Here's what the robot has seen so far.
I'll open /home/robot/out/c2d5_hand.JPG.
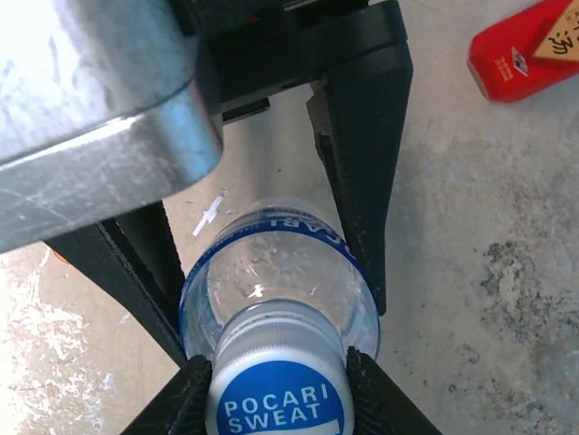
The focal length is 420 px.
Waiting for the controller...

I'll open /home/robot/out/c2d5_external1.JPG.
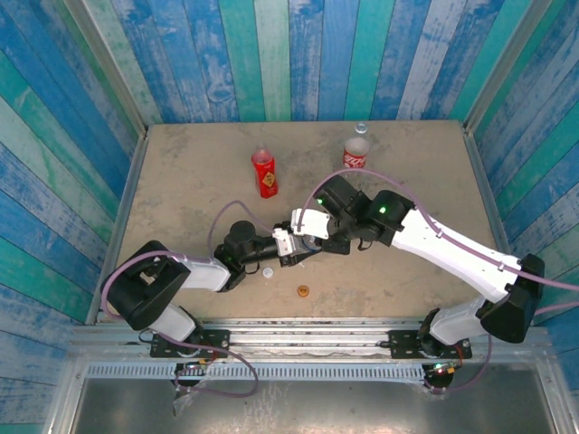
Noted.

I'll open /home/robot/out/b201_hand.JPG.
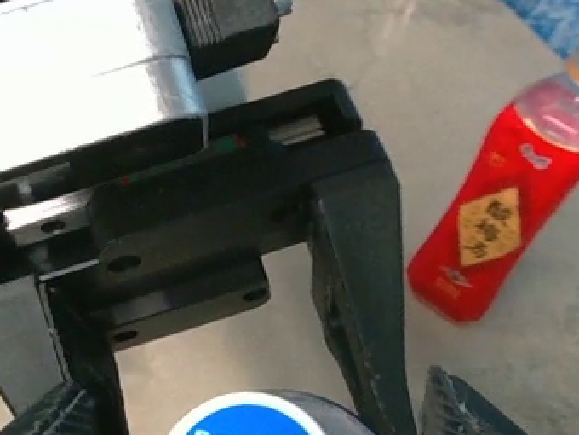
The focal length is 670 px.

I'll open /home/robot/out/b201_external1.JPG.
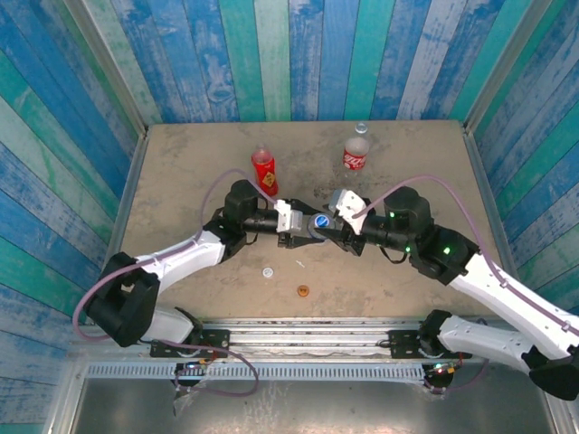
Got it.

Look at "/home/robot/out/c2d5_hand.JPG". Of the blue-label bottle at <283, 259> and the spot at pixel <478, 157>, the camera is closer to the blue-label bottle at <283, 259>.
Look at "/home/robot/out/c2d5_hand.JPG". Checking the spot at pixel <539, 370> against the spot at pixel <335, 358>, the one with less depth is the spot at pixel <335, 358>.
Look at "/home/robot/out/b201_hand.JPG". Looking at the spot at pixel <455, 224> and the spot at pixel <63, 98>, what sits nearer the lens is the spot at pixel <63, 98>.
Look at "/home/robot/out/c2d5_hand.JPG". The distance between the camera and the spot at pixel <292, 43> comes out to 4 inches.
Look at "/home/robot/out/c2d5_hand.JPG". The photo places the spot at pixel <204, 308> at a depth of 5 inches.
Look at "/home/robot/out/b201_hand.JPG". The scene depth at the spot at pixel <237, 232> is 7 inches.
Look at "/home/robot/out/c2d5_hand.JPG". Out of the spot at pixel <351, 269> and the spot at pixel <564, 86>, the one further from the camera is the spot at pixel <564, 86>.
